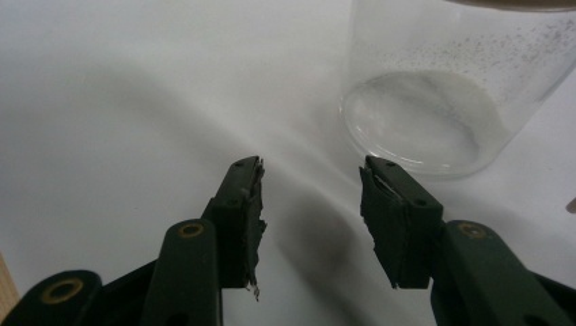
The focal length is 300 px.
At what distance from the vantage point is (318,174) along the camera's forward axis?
0.450 ft

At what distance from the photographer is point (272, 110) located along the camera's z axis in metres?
0.163

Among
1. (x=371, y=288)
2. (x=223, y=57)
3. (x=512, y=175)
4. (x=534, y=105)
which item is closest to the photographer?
(x=371, y=288)

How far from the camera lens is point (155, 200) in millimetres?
133

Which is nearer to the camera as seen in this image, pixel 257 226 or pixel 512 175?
pixel 257 226

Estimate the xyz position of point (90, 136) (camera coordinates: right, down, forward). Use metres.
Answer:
(-0.106, -0.014, 0.157)

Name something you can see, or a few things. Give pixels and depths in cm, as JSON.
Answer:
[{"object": "jar", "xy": [436, 102], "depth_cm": 16.1}]

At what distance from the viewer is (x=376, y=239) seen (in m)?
0.088

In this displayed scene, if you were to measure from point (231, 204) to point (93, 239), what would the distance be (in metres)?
0.087

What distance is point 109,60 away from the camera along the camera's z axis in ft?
0.643

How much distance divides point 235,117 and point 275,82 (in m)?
0.035

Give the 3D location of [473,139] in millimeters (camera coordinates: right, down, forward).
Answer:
(92, -12, 145)

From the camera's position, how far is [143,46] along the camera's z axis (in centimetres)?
20.4

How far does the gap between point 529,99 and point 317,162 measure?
0.403 feet

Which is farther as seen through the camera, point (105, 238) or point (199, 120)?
point (199, 120)

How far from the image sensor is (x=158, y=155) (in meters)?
0.148

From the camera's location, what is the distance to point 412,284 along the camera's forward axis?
0.073 metres

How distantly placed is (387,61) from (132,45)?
174 millimetres
